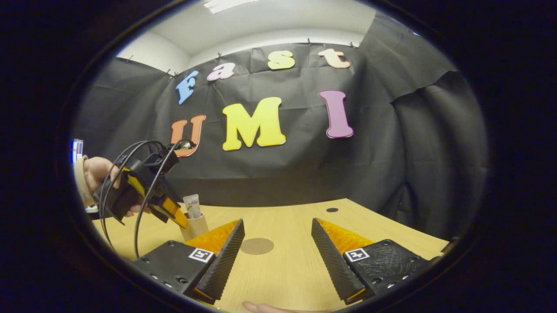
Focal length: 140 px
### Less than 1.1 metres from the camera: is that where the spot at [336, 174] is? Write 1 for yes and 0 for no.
1

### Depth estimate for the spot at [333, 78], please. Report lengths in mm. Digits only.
675

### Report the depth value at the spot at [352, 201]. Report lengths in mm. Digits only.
662

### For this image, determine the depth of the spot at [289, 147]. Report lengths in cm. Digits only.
69.4

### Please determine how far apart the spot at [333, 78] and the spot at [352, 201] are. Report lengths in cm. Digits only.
83.7

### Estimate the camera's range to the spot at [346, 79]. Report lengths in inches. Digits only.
25.4

